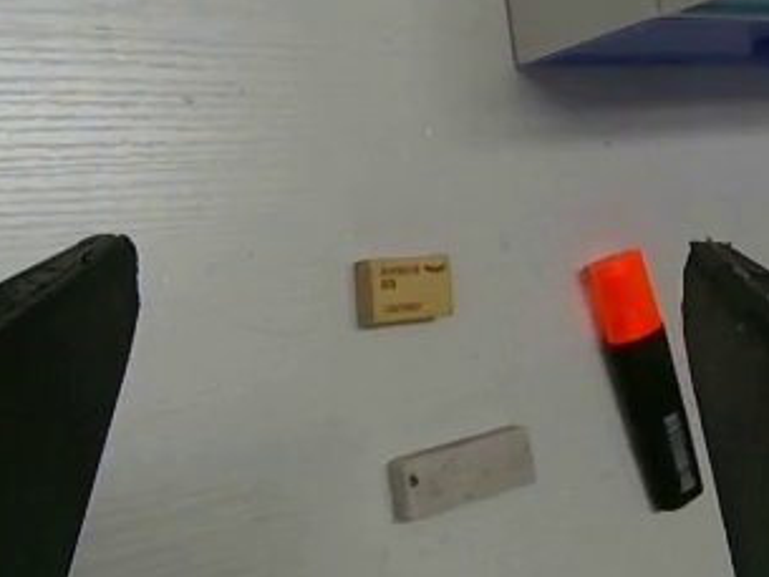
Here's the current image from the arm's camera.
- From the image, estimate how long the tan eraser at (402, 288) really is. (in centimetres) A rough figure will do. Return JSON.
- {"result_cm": 3}
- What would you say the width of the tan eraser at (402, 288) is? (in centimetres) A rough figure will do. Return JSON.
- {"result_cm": 2}
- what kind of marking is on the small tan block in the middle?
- it has dark printed lettering on its top face.
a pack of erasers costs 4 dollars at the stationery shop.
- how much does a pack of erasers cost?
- a pack of erasers costs 4 dollars.
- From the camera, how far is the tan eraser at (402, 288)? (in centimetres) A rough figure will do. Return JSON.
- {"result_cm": 34}
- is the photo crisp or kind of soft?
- it's kind of soft and a bit blurry, so the small print is hard to read.
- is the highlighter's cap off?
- no, the orange cap is on the highlighter.
